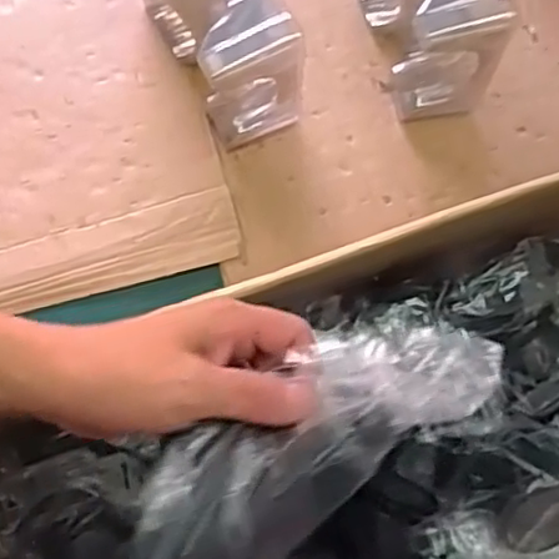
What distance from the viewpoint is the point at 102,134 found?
0.624 m

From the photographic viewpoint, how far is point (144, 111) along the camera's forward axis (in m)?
0.630

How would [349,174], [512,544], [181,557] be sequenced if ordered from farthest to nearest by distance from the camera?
[349,174], [512,544], [181,557]

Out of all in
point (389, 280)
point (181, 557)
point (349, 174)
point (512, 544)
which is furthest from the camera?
point (349, 174)

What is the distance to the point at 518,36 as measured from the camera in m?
0.663

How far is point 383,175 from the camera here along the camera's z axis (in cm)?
63.8

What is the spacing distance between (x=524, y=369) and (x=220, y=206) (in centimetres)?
25.4

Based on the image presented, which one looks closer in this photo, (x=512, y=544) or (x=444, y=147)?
(x=512, y=544)

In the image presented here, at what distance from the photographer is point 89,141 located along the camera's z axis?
62.2 cm

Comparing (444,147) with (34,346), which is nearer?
(34,346)

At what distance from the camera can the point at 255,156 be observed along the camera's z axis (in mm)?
629

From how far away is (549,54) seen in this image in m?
0.665

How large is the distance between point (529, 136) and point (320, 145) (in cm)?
17.5

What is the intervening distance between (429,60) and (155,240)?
257 millimetres

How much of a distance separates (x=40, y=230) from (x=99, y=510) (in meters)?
0.232

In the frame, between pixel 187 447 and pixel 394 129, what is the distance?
39.7cm

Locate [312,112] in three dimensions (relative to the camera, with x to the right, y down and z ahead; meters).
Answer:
(0.027, -0.138, 0.639)

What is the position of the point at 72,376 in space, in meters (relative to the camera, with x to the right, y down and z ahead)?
(-0.086, 0.040, 0.321)

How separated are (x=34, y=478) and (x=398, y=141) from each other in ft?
1.258

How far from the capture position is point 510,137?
650mm

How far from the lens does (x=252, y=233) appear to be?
0.614 m

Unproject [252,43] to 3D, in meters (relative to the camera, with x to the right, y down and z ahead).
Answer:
(-0.018, -0.158, 0.511)
